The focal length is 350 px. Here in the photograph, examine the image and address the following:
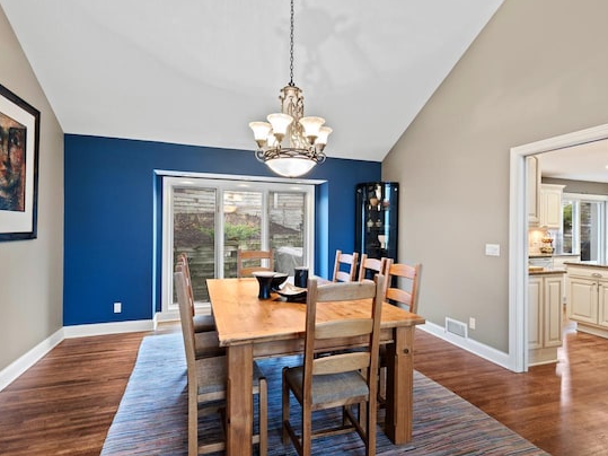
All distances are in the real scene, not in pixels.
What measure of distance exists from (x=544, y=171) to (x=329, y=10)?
455 centimetres

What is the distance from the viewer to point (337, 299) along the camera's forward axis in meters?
1.61

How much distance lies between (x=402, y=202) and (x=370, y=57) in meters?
1.97

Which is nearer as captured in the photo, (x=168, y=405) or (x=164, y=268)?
(x=168, y=405)

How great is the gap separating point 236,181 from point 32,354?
9.67ft

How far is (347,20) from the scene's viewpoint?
3.20 m

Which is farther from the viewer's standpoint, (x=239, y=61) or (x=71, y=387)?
(x=239, y=61)

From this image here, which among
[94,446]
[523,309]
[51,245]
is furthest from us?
[51,245]

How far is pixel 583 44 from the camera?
254 cm

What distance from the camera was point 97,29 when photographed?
10.1 feet

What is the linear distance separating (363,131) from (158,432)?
3.89 m

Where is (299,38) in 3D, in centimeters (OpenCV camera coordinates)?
(-4, -179, 331)

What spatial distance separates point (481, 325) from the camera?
11.4ft

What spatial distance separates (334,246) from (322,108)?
1.92 m

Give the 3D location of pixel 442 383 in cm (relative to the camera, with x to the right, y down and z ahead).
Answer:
(116, 129, 286)

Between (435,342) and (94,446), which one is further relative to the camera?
(435,342)

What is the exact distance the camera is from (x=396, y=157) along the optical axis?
4.89 m

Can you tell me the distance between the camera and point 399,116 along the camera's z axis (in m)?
4.43

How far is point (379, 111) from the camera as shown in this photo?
4297mm

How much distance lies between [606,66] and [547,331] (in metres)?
2.36

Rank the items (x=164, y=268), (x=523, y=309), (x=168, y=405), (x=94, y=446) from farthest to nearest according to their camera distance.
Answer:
(x=164, y=268) → (x=523, y=309) → (x=168, y=405) → (x=94, y=446)

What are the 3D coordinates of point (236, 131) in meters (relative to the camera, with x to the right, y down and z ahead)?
(-0.82, -1.18, 4.31)

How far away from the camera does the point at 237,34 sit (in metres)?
3.21
